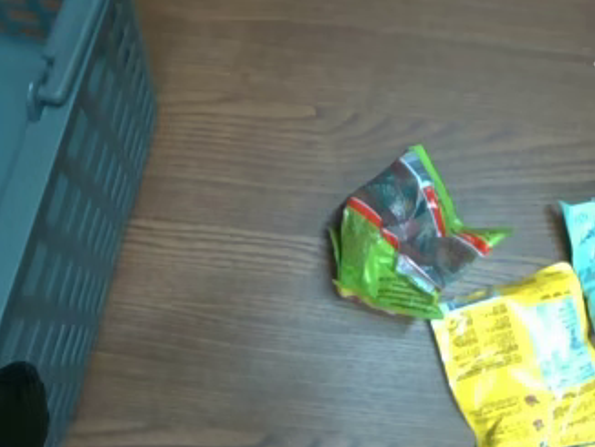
Move the end effector until it points at the packet located at 542,413 — how far in each direction, sideways and vertical (cm)? Leave out the unit. Positive means right and up. -> +15.5, -30.0
Advance the TCP 10 cm along its approach direction: would it remain short of the packet located at 542,413? -> yes
